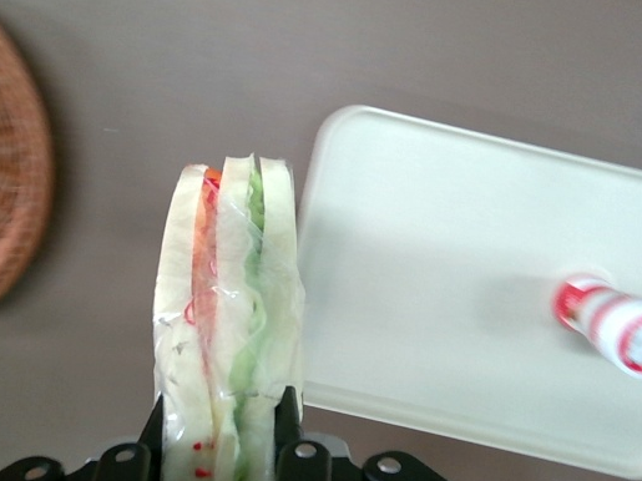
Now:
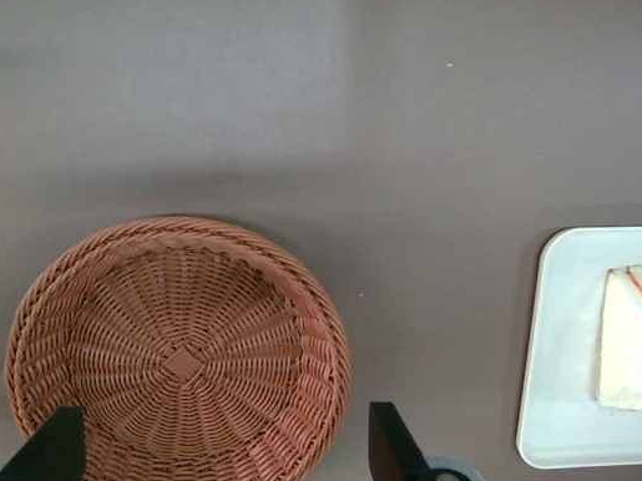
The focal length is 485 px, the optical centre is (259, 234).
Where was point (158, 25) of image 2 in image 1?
out of view
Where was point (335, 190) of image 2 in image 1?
out of view
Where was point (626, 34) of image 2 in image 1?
out of view
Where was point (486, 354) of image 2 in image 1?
hidden
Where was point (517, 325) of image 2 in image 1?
hidden
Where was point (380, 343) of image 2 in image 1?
[125, 195]
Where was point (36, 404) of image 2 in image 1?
out of view
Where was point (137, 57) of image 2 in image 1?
out of view
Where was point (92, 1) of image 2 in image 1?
out of view
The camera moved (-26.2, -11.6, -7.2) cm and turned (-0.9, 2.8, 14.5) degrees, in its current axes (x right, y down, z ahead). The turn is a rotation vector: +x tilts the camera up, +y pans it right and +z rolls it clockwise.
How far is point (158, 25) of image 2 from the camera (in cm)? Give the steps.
Same point in image 1: out of view, so can't triangulate
Depth ≈ 40.8 cm
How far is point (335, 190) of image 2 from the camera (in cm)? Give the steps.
Same point in image 1: out of view, so can't triangulate
Depth ≈ 44.6 cm
